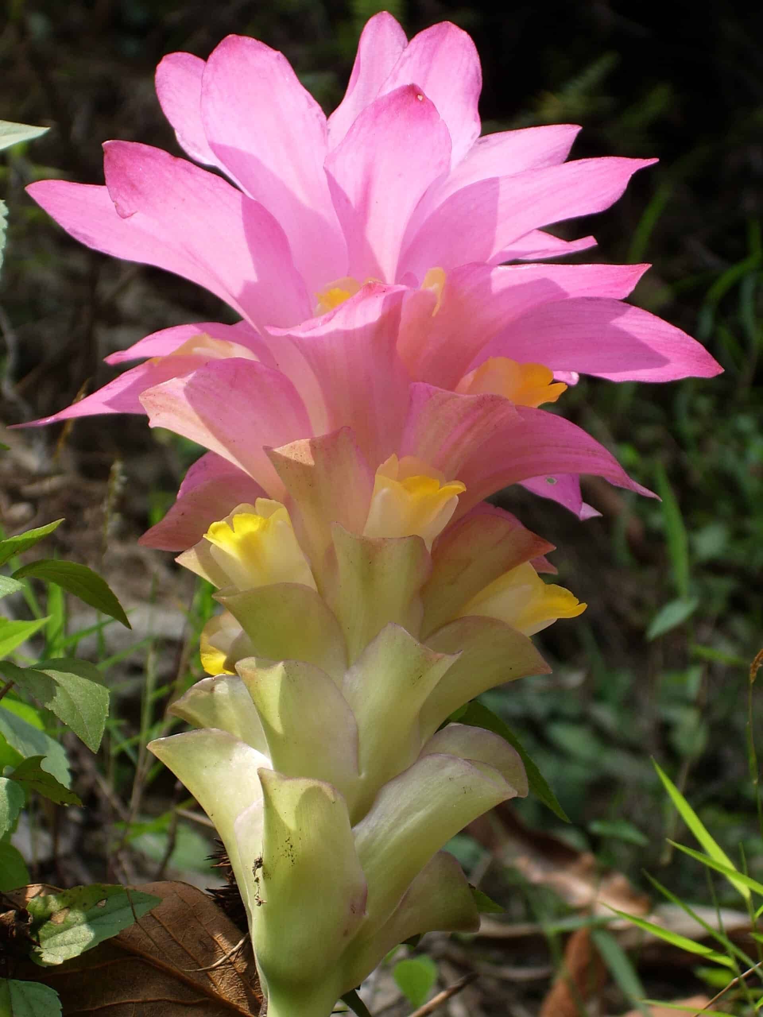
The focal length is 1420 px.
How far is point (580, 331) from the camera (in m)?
0.24
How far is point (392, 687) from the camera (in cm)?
21.6
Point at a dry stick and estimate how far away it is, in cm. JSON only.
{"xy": [222, 958], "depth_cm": 22.5}
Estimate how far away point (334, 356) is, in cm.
22.4
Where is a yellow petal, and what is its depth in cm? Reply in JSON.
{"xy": [524, 601], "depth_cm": 23.3}
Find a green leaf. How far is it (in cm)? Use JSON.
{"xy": [84, 918], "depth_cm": 21.4}
